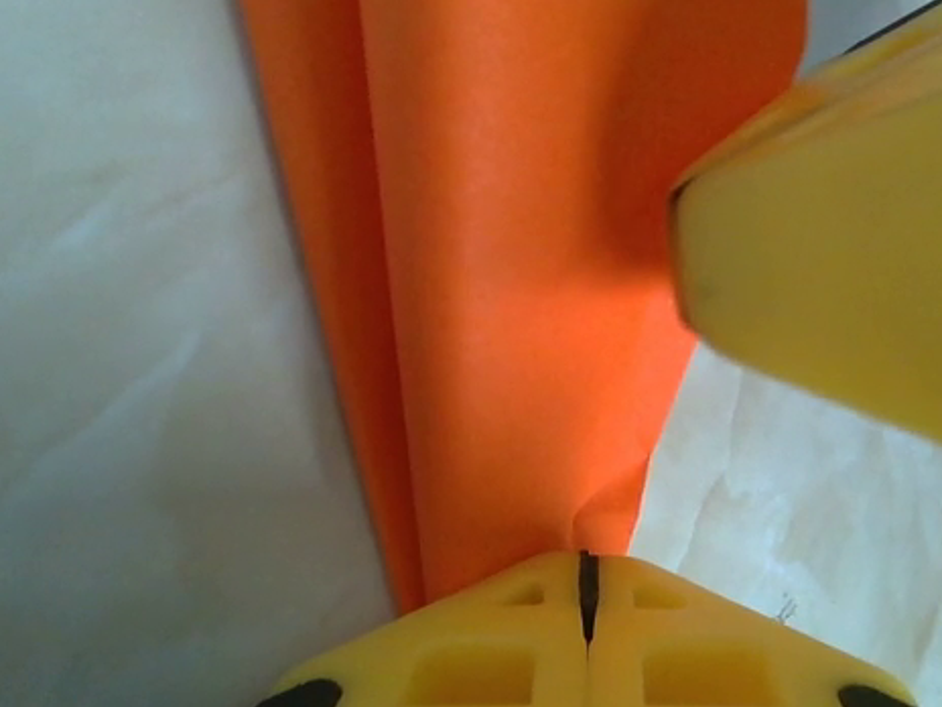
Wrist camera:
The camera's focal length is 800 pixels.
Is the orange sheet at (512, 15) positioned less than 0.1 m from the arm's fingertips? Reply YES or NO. YES.
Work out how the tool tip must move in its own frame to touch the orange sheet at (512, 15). Left: 0.007 m; up: 0.064 m; forward: 0.009 m.
